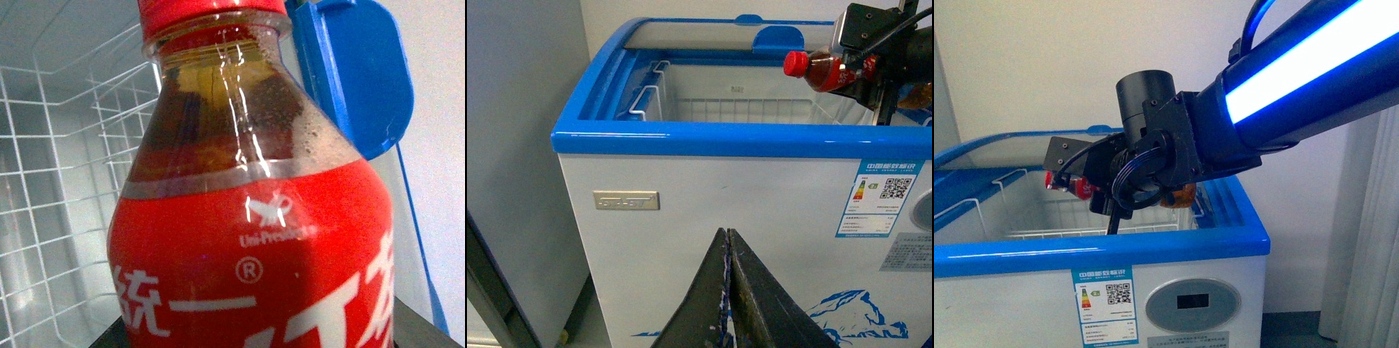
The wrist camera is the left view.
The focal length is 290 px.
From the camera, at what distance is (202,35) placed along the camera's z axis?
6.3 cm

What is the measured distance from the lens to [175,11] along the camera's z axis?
59 millimetres

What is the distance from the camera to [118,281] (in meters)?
0.070
